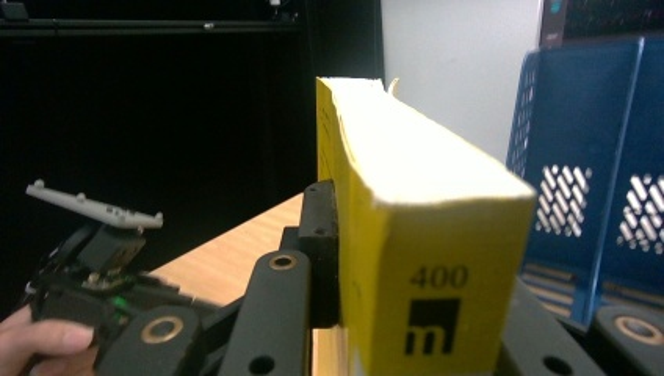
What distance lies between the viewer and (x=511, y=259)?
0.044 m

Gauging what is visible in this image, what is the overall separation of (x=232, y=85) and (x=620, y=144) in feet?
4.545

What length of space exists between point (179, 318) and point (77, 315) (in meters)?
0.226

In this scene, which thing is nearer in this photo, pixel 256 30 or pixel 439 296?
pixel 439 296

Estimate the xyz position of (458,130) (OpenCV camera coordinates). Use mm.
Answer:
(685, -306, 1838)

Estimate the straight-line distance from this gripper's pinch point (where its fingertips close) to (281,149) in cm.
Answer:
169.3

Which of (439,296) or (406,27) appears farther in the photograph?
(406,27)

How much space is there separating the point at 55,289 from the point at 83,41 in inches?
41.07

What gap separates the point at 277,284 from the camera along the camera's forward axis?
0.066 m

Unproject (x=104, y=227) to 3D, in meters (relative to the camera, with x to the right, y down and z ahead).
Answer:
(-0.170, 0.030, 0.253)

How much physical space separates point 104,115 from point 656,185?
50.87 inches

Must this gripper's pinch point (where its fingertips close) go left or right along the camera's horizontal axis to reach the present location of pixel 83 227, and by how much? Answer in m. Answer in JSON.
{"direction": "left", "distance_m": 0.191}

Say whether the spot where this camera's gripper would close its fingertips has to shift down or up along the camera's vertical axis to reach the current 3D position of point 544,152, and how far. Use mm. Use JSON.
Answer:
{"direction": "up", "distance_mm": 48}

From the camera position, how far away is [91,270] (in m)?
0.253

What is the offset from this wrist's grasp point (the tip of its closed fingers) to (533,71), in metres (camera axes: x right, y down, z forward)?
(0.208, -0.131, 0.251)

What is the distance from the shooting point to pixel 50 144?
97.1 centimetres

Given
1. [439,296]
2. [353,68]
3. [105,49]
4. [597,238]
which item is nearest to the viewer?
[439,296]

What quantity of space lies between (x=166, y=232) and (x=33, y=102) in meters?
0.586

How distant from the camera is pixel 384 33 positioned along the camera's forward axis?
1.913 metres

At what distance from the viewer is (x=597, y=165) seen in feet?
1.236

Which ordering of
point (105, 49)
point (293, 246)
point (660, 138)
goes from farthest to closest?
point (105, 49) → point (660, 138) → point (293, 246)

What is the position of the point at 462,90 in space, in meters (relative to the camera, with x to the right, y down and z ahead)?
(0.679, -0.503, 1.755)

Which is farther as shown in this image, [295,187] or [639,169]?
[295,187]

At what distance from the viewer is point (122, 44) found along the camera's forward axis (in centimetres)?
108.2

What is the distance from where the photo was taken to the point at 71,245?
24.5 cm

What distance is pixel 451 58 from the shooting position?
5.698 ft

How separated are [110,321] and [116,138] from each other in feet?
3.520
